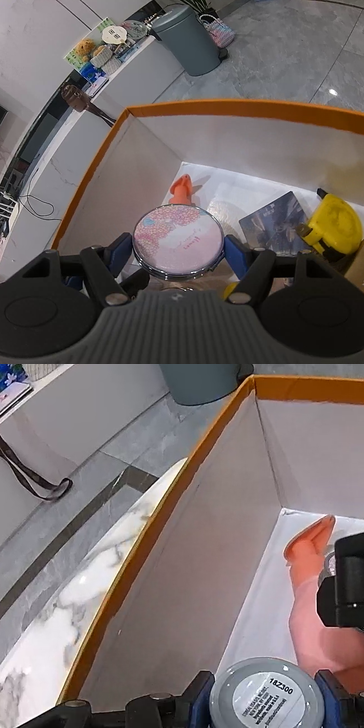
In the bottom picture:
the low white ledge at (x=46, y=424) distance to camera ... 42.3 inches
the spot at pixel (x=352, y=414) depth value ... 7.3 inches
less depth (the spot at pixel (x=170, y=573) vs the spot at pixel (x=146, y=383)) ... the spot at pixel (x=170, y=573)
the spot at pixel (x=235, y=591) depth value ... 8.9 inches
